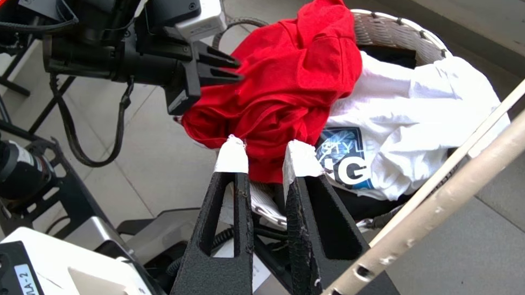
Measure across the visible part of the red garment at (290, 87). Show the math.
Physical size ≈ 17.0 cm
Opposite edges: (239, 45), (327, 118)
Size in pixels = √((327 - 239)² + (118 - 45)²) = 114 px
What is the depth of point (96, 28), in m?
0.298
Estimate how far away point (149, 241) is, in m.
0.737
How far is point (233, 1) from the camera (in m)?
1.090
